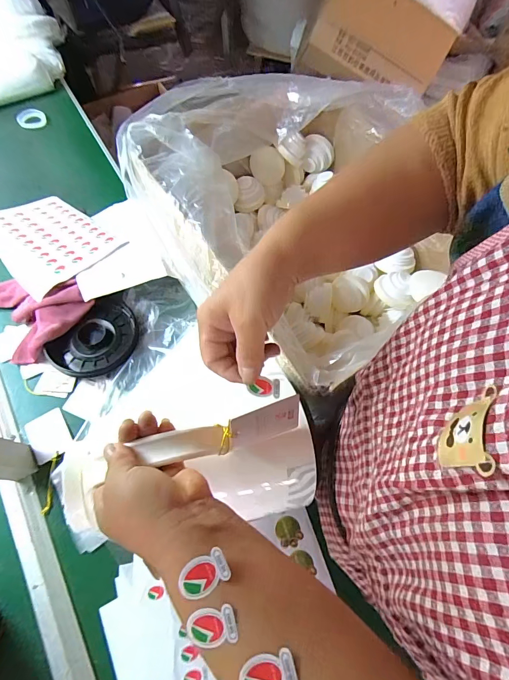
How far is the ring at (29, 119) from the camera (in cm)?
80.7
